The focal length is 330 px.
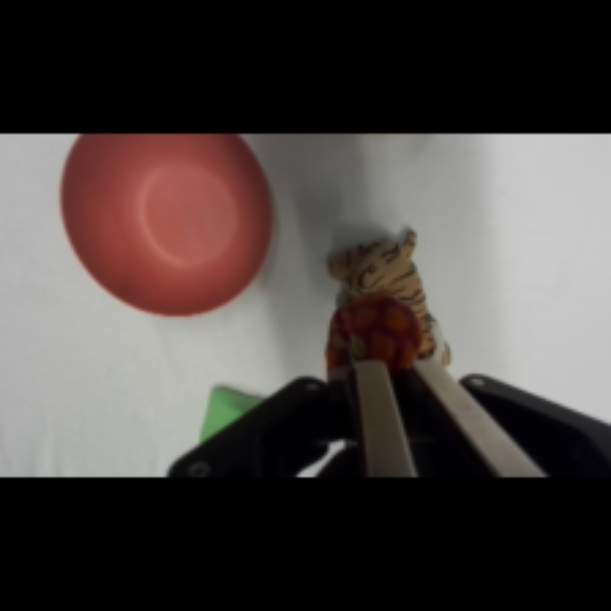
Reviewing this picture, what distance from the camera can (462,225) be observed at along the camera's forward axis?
1.079ft

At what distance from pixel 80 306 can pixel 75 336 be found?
0.04 metres

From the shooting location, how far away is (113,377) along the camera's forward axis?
36.2 cm

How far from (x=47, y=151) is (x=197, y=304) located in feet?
0.67

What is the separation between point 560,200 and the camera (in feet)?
1.06

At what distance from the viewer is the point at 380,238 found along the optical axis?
0.33 m

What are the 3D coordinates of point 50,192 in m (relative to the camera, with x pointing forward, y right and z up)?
(0.319, -0.248, 0.114)

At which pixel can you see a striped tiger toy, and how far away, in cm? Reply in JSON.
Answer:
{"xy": [388, 274], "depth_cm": 27.9}

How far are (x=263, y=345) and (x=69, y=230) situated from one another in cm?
19.9

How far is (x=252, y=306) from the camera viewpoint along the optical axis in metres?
0.35

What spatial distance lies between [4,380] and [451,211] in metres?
0.51

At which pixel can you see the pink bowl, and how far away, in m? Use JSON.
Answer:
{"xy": [167, 222], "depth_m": 0.323}

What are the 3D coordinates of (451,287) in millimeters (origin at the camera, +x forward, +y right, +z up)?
(343, 150, 23)

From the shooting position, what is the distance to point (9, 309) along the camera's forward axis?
1.129 ft

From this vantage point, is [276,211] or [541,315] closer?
[276,211]

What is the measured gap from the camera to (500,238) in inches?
13.07

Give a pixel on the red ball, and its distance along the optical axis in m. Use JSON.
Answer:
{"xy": [375, 331], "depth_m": 0.131}

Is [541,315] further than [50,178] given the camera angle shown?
Yes

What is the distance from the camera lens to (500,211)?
1.070ft

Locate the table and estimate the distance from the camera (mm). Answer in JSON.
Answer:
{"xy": [546, 219], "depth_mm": 328}

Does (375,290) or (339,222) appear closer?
(375,290)
